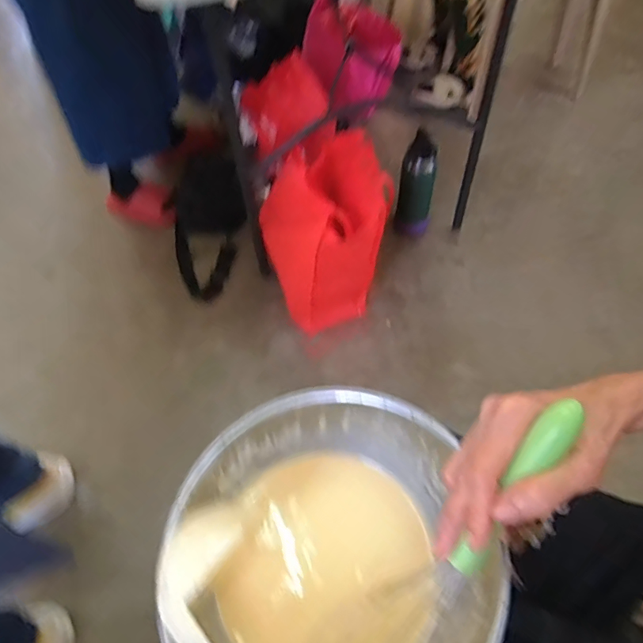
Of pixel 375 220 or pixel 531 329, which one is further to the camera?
pixel 531 329

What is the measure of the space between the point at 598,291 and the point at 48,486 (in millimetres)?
1340

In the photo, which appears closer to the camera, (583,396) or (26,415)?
(583,396)

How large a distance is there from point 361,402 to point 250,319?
865 mm

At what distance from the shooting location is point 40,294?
1.297 m

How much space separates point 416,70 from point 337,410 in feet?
6.495

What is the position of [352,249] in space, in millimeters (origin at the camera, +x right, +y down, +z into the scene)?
(66, -152, 1011)

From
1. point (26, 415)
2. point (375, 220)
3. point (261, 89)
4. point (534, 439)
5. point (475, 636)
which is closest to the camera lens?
point (534, 439)

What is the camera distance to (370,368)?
1.135 metres

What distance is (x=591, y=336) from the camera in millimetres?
1175

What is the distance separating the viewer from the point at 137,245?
138.7 cm

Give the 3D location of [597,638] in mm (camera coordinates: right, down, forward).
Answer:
(188, 216, 328)

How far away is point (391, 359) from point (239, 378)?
14.33 inches

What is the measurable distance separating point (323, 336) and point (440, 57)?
60.14 inches

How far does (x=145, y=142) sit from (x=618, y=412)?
1.605m

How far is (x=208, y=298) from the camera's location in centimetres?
129.4

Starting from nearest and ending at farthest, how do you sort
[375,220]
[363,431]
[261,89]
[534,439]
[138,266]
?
[534,439]
[363,431]
[375,220]
[138,266]
[261,89]

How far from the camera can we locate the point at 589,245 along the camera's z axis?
4.327 feet

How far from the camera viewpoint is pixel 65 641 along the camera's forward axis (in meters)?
0.791

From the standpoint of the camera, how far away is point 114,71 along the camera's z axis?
139.2 centimetres

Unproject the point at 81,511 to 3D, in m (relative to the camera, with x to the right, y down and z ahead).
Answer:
(-0.472, 0.372, 0.946)

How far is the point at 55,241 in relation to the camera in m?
1.388

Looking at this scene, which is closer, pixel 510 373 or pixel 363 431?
pixel 363 431
